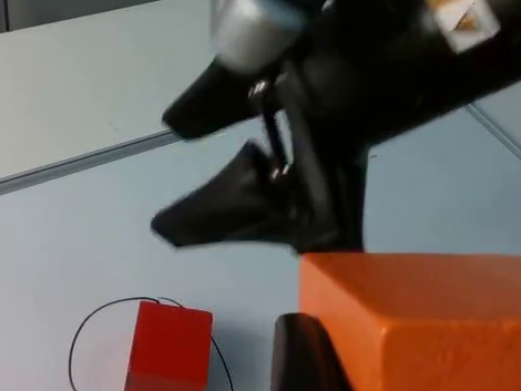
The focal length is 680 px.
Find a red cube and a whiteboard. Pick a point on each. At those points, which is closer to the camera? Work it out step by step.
Red cube: pixel (170, 355), depth: about 42.3 cm
Whiteboard: pixel (7, 270), depth: about 50.8 cm
Depths: 42.3 < 50.8
Answer: red cube
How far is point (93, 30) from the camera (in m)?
0.73
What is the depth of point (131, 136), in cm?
62.9
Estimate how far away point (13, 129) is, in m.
0.61
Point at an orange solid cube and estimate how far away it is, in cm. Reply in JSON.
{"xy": [443, 337], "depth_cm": 8.9}
